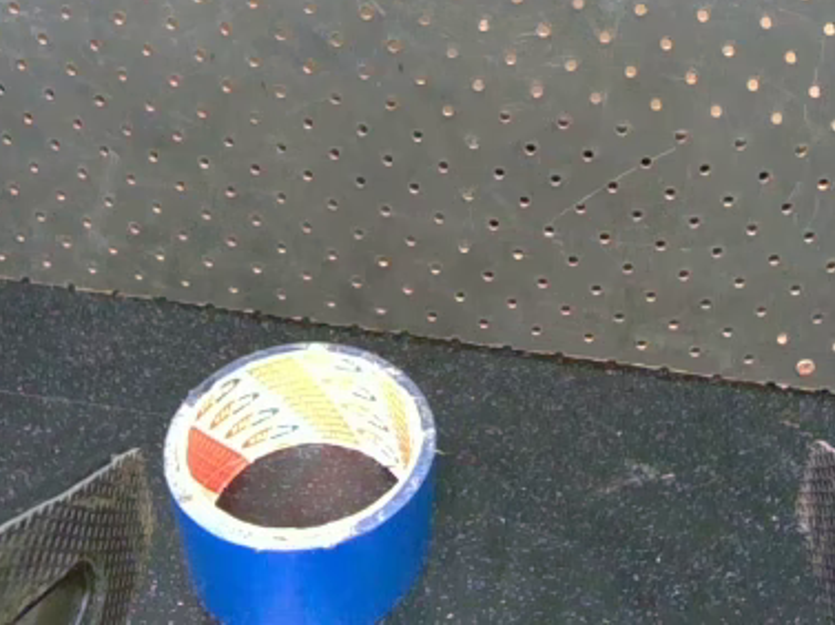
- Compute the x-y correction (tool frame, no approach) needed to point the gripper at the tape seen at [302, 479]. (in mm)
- 73mm to the left and 152mm down, then it's aligned.
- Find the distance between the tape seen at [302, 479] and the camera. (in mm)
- Roughly 292mm.
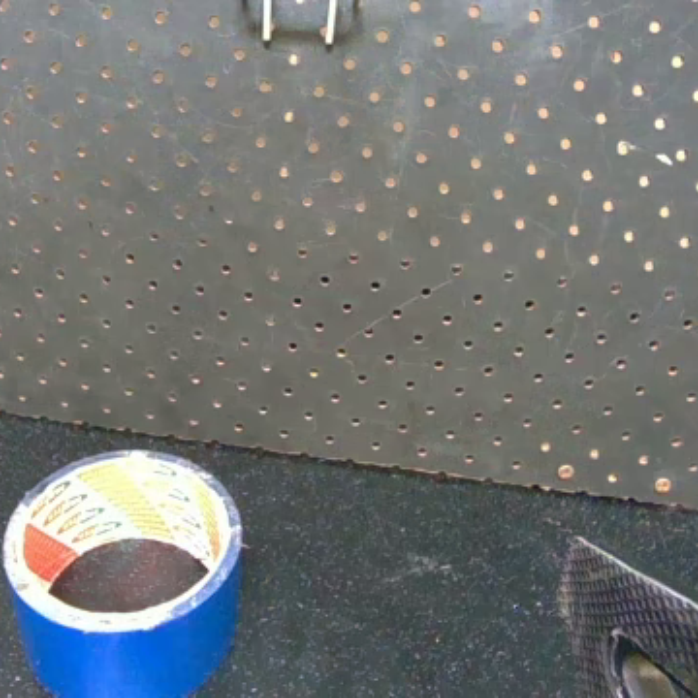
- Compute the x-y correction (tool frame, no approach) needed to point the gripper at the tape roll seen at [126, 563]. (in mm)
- 73mm to the left and 151mm down, then it's aligned.
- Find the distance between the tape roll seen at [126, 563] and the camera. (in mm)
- Roughly 294mm.
